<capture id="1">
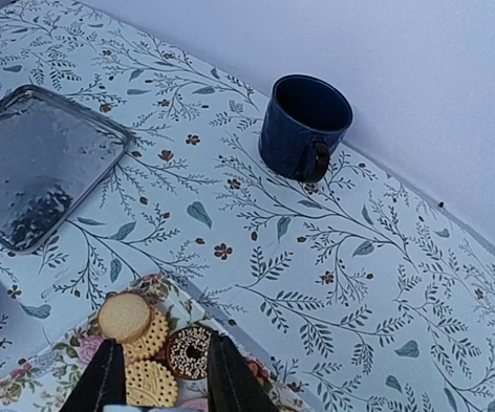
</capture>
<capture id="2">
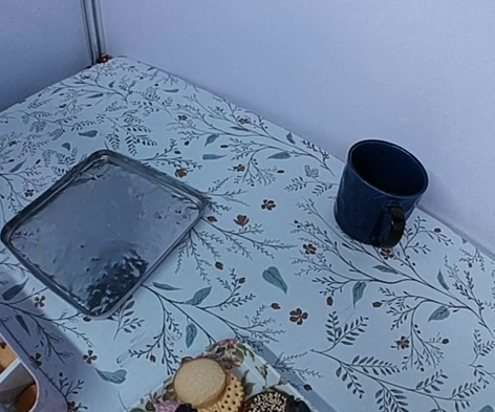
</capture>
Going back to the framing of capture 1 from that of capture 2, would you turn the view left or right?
Right
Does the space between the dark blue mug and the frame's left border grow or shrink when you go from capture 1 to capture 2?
Grow
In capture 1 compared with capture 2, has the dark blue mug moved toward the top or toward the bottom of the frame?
Toward the top
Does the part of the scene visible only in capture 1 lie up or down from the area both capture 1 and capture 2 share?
Down
